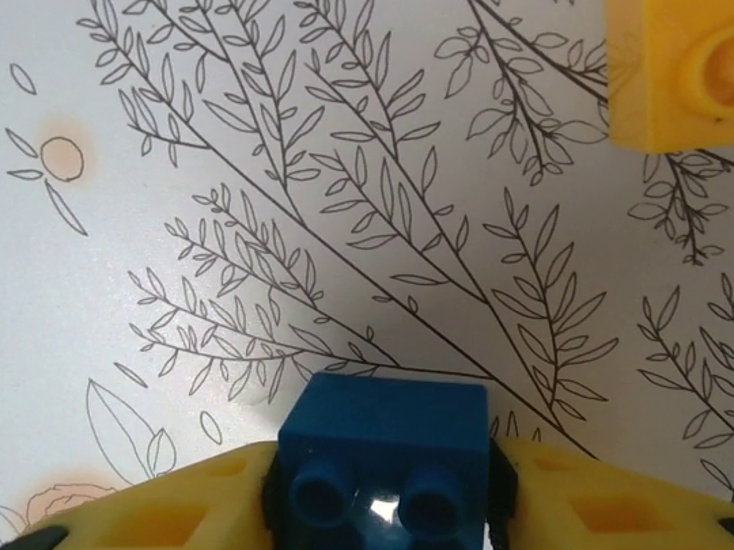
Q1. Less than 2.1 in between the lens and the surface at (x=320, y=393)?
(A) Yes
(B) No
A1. (B)

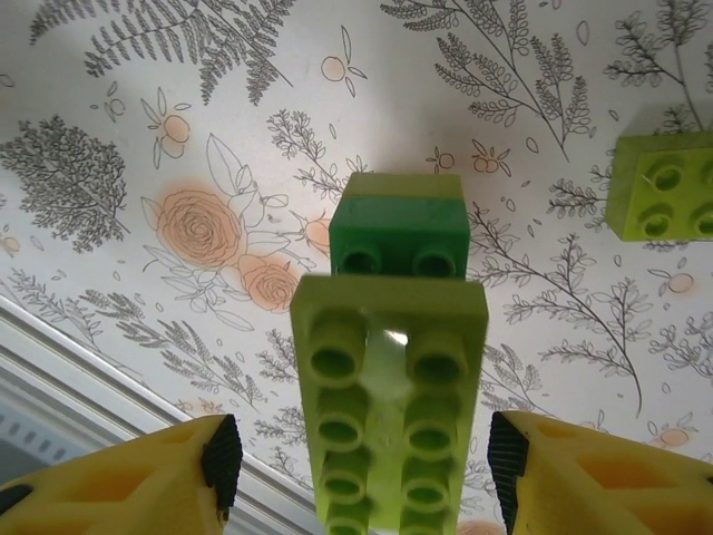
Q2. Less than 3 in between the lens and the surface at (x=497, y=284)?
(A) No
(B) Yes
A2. (A)

